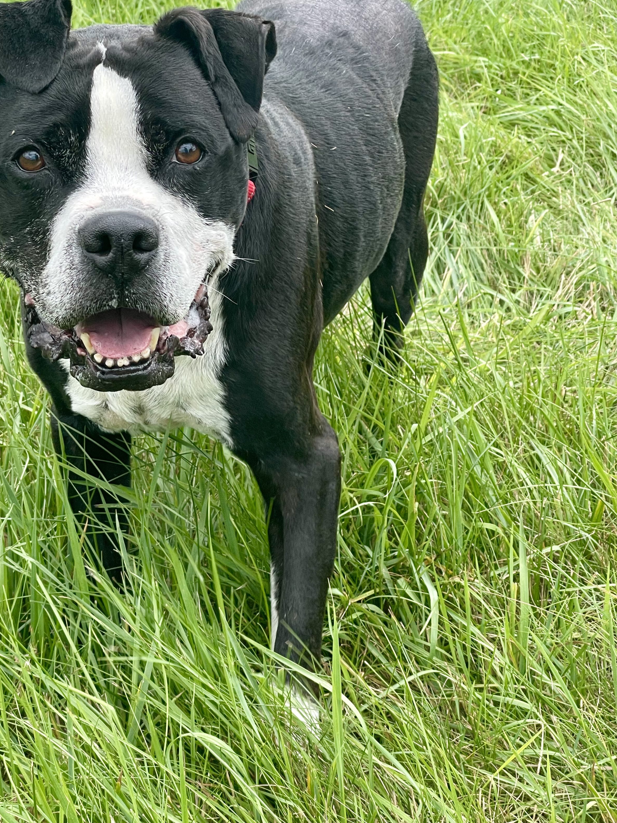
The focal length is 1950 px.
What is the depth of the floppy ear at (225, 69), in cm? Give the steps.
Edges: (162, 15), (251, 137)
True span ≈ 9.3 cm
Apparent span = √((251 - 162)² + (137 - 15)²) = 151 px
Distance from the camera = focal length · true span / apparent span = 1950 · 9.3 / 151 = 120.1 cm
